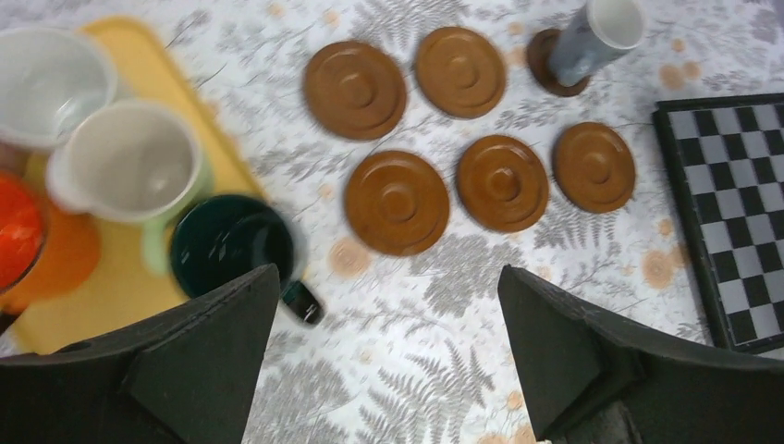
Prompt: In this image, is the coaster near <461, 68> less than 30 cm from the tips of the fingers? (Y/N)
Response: N.

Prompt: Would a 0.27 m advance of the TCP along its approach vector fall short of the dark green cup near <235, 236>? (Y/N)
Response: N.

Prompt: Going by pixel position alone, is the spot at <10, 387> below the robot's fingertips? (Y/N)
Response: Y.

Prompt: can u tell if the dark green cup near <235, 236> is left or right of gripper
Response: Left.

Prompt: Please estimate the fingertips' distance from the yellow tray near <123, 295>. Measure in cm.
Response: 29.7 cm.

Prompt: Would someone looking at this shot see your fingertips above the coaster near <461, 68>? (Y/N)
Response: N.

